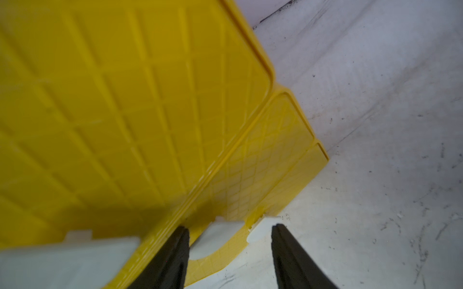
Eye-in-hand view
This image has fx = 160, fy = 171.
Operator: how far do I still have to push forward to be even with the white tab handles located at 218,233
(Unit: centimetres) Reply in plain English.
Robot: Only counting the approach direction, the white tab handles located at 218,233 is forward of the fingertip plane by 0.7cm.
